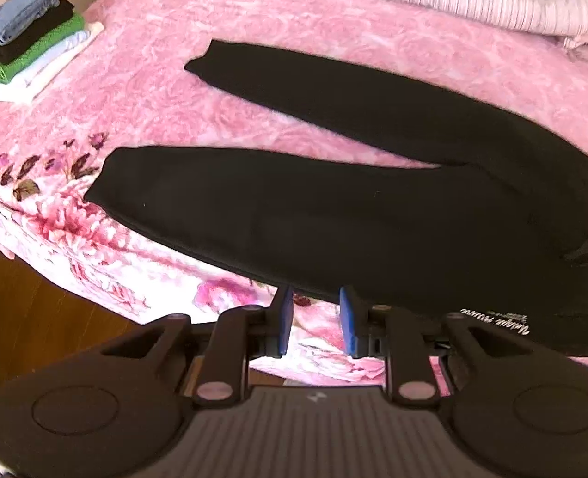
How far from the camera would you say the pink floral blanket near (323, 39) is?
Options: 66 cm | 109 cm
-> 66 cm
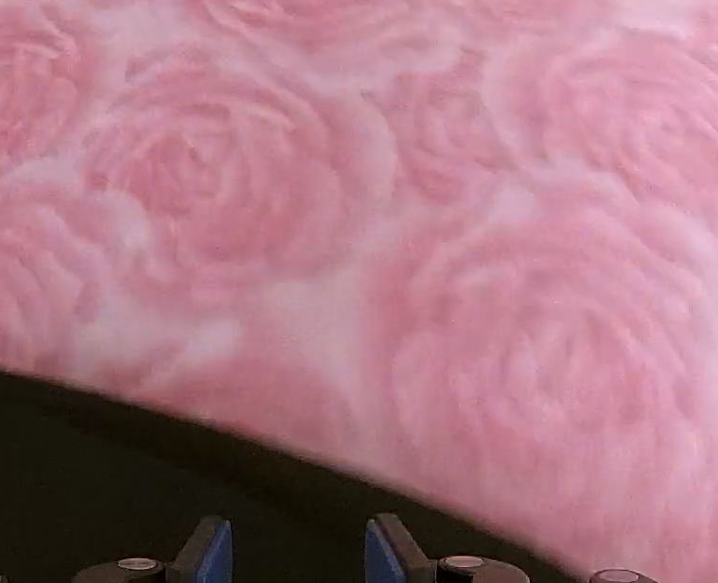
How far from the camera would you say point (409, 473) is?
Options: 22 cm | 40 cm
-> 22 cm
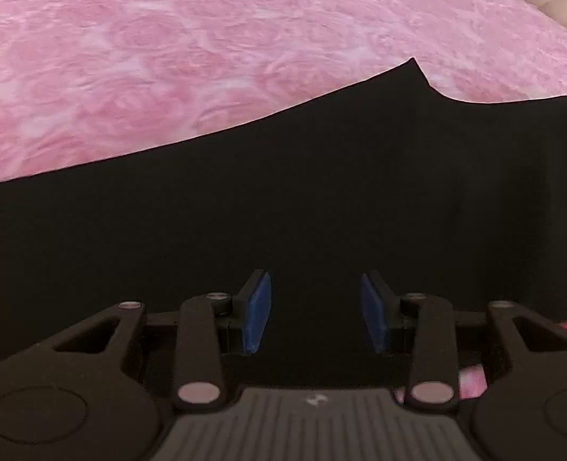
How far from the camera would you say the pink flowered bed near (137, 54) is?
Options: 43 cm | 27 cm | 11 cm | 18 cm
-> 43 cm
